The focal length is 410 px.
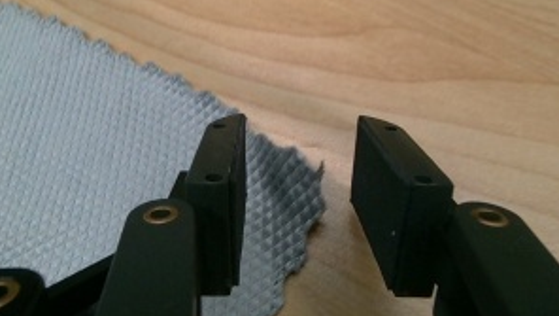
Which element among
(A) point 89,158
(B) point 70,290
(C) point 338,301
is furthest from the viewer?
(A) point 89,158

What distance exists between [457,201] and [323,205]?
0.120 ft

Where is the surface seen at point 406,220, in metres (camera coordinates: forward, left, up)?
(0.074, -0.022, -0.011)

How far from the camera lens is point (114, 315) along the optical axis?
0.173ft

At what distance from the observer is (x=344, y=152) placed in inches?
4.88

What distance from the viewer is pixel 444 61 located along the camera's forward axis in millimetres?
135

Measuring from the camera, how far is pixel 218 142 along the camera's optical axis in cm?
8.7

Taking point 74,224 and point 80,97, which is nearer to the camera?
point 74,224

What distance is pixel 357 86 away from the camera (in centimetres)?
13.4

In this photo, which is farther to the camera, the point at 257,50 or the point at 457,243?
the point at 257,50

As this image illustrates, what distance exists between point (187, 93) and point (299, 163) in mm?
46

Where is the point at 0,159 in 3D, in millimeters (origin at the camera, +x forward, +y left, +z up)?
(133, 93, -1)

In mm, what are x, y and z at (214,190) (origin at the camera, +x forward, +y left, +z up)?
(72, 11, -5)

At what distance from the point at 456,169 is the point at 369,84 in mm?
38

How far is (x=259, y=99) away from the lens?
135mm

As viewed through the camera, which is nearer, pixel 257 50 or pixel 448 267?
pixel 448 267

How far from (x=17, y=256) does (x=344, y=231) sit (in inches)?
3.69

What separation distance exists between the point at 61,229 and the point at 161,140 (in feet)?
0.128

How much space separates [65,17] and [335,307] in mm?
149

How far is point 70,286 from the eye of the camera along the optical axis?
6.3 centimetres

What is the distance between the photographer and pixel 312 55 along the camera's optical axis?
14.1 cm

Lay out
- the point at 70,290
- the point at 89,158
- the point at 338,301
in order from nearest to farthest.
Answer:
the point at 70,290 → the point at 338,301 → the point at 89,158

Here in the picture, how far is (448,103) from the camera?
0.421 feet
